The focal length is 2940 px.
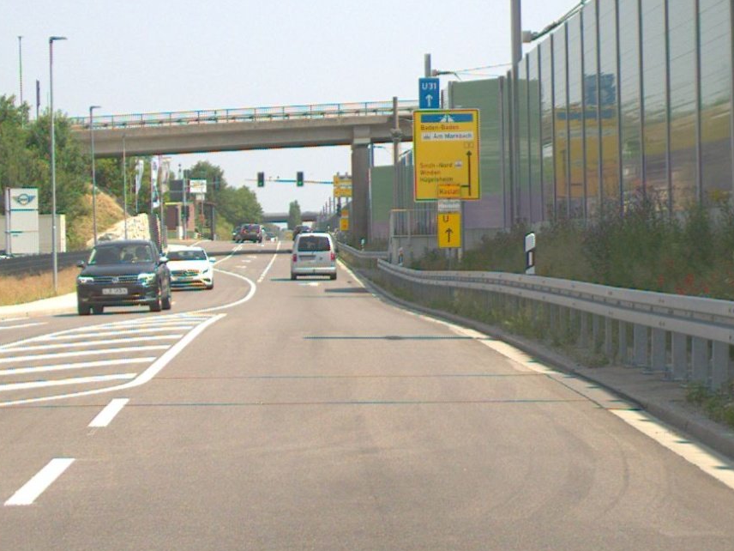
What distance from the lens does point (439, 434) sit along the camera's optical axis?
20120 mm

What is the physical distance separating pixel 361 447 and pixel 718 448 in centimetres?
230

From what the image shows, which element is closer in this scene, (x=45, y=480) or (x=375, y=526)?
(x=375, y=526)

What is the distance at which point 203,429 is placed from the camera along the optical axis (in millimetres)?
20656

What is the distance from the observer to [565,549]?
1291 centimetres

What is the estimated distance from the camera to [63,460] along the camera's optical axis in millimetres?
18018

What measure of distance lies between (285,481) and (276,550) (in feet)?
11.5

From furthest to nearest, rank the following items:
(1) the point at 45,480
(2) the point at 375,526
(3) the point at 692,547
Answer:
(1) the point at 45,480 → (2) the point at 375,526 → (3) the point at 692,547

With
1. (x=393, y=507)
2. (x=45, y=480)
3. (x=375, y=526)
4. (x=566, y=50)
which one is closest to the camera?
(x=375, y=526)

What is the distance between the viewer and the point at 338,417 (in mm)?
21494

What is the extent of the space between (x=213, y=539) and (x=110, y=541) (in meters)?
0.47

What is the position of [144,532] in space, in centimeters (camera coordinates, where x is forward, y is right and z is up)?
(1363, -103, -118)

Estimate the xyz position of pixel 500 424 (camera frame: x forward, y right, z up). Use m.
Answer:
(21.01, 0.95, -1.06)

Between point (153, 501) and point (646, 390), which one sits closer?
point (153, 501)

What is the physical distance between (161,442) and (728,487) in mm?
4819

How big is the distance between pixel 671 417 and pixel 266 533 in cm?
852

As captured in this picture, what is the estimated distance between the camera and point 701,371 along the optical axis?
24.8m

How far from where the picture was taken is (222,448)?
1896 centimetres

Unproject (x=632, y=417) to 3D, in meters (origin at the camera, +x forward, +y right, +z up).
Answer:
(21.32, 1.93, -1.02)

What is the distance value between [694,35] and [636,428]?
98.6 ft

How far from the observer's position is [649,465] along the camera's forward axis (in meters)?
17.4

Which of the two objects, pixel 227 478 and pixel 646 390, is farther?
pixel 646 390

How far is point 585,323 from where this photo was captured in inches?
1455
